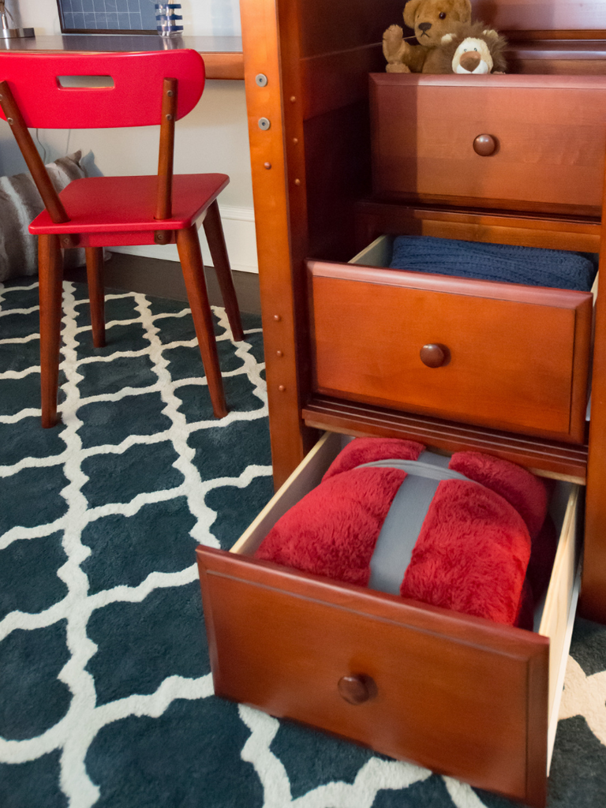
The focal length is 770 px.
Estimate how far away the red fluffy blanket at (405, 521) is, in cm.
88.3
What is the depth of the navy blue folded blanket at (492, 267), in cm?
111.7
